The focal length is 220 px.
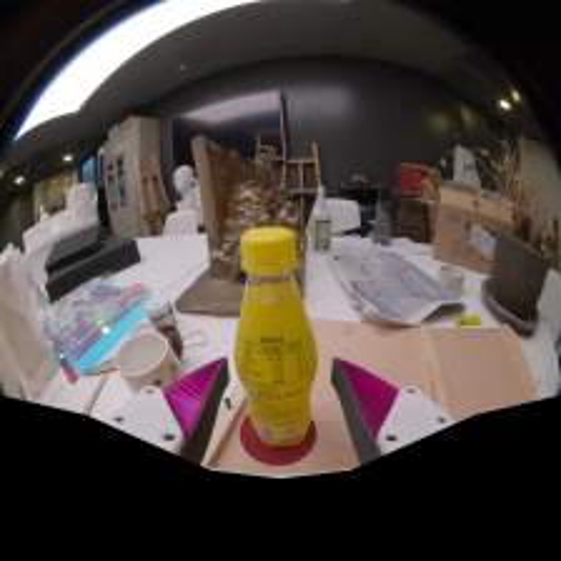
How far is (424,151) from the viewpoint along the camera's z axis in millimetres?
1691

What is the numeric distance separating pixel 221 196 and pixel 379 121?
226.2 centimetres

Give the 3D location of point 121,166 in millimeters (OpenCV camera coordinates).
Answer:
(-2243, -1594, 2114)

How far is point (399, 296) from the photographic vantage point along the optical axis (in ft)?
1.465

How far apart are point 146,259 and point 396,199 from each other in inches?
78.49

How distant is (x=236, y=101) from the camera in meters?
1.840

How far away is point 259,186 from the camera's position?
582mm

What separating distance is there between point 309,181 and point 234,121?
113.9 cm

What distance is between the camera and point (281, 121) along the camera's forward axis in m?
1.880

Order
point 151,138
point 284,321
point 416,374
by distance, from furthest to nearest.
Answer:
1. point 151,138
2. point 416,374
3. point 284,321

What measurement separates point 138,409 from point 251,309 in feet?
0.282

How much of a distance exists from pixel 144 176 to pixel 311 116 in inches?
84.13

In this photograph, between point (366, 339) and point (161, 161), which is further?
point (161, 161)

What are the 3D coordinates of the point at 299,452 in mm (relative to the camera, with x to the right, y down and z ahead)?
(21, 192, 187)

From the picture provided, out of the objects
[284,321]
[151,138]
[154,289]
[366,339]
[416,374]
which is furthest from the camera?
[151,138]

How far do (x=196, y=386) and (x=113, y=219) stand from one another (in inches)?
142.34

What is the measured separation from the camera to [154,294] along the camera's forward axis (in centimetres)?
50.1

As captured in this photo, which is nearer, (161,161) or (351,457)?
(351,457)

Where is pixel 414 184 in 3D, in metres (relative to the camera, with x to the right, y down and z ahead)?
(1.197, -0.858, 1.551)

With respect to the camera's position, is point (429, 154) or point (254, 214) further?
point (429, 154)

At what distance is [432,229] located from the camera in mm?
1599

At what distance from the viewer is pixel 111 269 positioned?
0.712 meters

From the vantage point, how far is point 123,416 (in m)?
0.063
